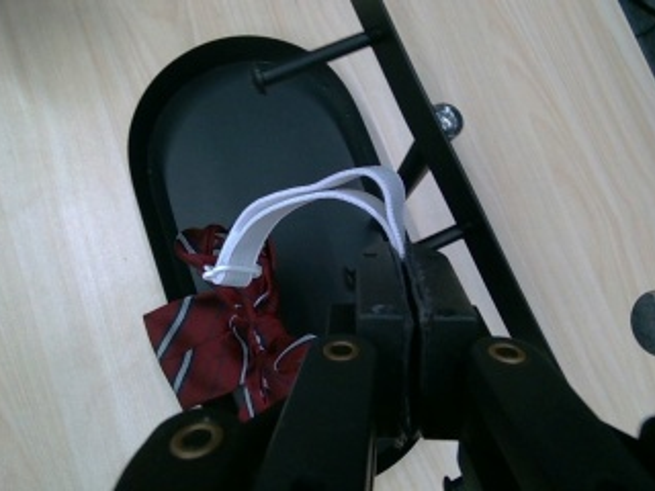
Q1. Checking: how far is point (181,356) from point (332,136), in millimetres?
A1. 183 millimetres.

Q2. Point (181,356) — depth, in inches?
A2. 11.6 inches.

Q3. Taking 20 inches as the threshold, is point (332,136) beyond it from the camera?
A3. Nope.

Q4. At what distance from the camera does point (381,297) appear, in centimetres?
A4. 8.1 centimetres.

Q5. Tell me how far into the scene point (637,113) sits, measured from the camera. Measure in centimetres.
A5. 34.1 centimetres.

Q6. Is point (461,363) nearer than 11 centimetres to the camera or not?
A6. Yep.

